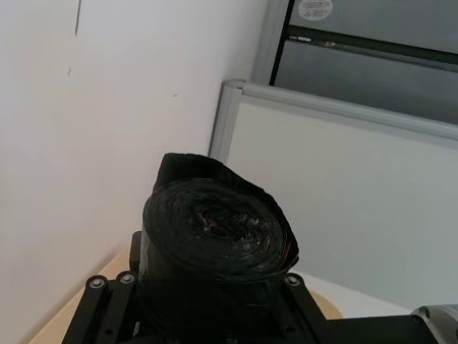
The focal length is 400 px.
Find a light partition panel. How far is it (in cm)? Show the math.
Location: (364, 211)
Edge pixels: (346, 286), (381, 110)
Apparent span = sqrt((381 - 346)^2 + (286 - 110)^2) = 179 px
Actual span ≈ 33.7 cm
Depth = focal length * actual span / apparent span = 400 * 33.7 / 179 = 75.3 cm
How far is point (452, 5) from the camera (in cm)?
91.3
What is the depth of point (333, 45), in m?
1.01
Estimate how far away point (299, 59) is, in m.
1.05
